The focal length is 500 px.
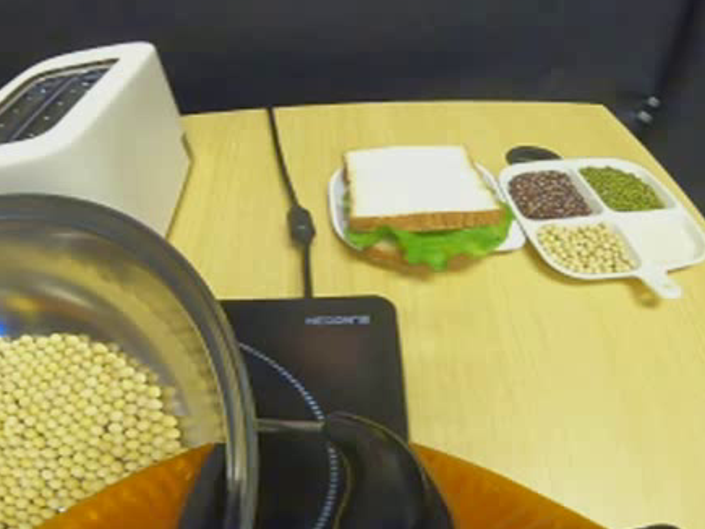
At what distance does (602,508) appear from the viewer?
0.21 m

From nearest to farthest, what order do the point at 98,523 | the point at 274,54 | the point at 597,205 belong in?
the point at 98,523 → the point at 597,205 → the point at 274,54

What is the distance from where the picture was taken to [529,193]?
0.39 metres

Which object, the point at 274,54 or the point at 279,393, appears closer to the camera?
the point at 279,393

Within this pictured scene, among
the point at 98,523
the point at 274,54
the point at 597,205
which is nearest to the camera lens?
the point at 98,523

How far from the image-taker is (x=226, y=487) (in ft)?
0.37

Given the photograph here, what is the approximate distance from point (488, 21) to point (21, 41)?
64.6 cm

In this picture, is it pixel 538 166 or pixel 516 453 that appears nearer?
pixel 516 453

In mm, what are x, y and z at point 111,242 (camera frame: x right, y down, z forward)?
(-88, -10, 165)

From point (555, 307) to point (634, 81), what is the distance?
1.972 feet

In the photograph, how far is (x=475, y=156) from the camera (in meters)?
0.43

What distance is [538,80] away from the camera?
635 mm

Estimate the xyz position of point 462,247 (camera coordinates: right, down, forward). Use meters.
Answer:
(0.072, -0.013, 0.317)

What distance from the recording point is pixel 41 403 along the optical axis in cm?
17.3

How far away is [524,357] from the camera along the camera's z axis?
0.28m

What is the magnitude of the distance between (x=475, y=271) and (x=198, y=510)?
269 mm

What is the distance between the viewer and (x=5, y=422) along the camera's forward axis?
6.41 inches

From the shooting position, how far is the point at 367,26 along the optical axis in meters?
0.56

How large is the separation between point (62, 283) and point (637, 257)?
376mm

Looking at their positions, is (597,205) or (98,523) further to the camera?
(597,205)

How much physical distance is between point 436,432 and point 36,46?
0.71 metres

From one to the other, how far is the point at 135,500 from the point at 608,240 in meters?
0.37

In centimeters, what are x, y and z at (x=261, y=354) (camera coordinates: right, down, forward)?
(-4.5, 5.1, 24.0)
